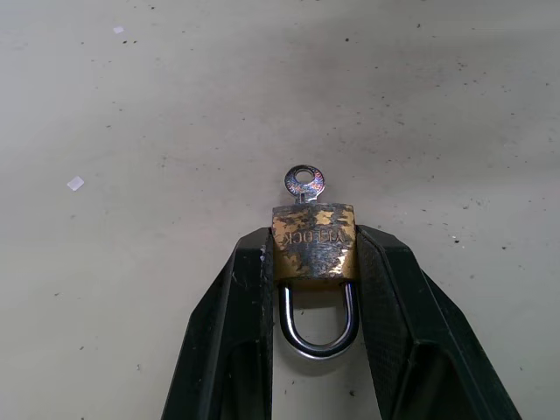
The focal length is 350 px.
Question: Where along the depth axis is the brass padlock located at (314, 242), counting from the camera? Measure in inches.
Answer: 3.6

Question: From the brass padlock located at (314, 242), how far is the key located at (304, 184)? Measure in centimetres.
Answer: 2.4

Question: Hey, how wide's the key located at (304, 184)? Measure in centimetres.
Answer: 1.1

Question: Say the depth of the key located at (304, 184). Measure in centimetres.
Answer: 10.9

